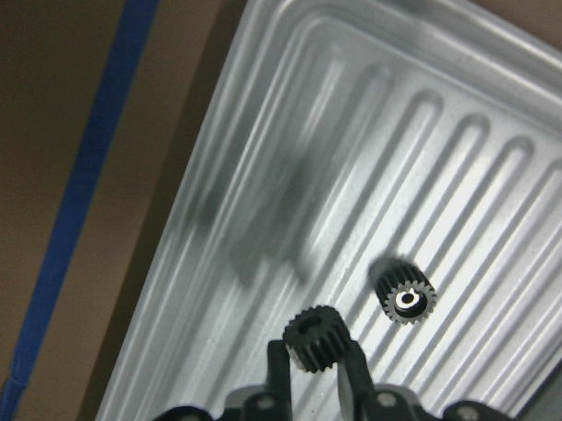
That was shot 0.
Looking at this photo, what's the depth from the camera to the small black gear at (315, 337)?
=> 14.8 centimetres
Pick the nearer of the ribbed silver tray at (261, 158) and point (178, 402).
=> The ribbed silver tray at (261, 158)
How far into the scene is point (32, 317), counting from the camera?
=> 17.9 centimetres
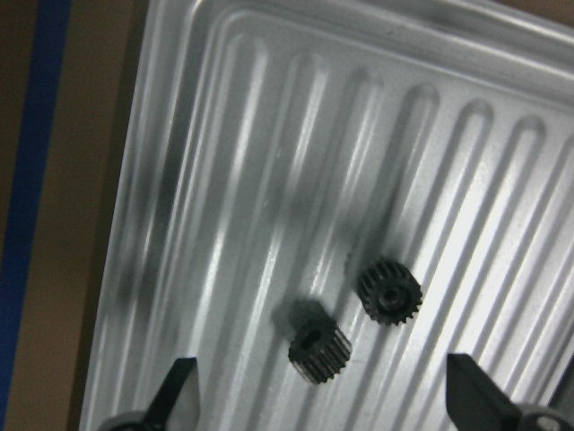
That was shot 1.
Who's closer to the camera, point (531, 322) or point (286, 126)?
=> Point (286, 126)
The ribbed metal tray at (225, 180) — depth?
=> 14.7 centimetres
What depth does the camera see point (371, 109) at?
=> 14.3 centimetres
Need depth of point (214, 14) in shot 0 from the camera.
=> 14.3 centimetres
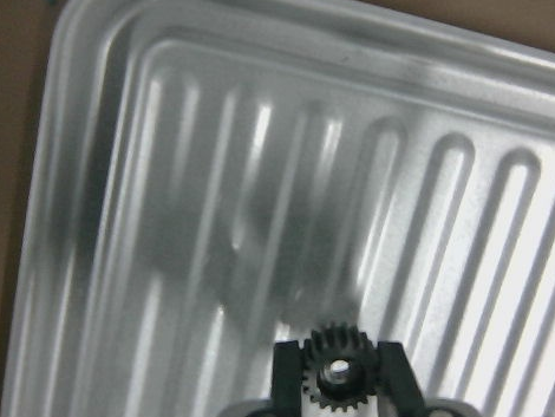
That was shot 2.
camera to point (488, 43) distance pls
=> 14.9 centimetres
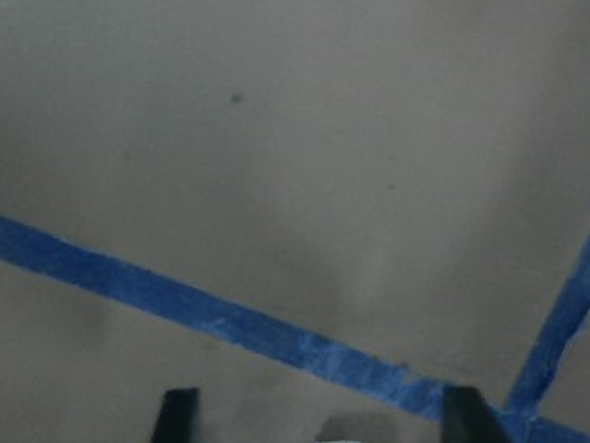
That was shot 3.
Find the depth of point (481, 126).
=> 16.8 centimetres
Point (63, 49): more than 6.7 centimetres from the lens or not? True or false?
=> True
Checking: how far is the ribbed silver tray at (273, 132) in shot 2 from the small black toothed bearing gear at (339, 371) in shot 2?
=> 6.7 centimetres
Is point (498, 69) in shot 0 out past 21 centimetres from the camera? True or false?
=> False
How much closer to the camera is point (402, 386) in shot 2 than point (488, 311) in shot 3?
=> 5.4 centimetres
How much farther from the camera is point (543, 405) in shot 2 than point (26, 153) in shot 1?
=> 3.7 centimetres
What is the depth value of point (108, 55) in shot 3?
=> 16.0 centimetres
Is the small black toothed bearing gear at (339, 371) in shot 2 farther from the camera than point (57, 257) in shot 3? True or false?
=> False
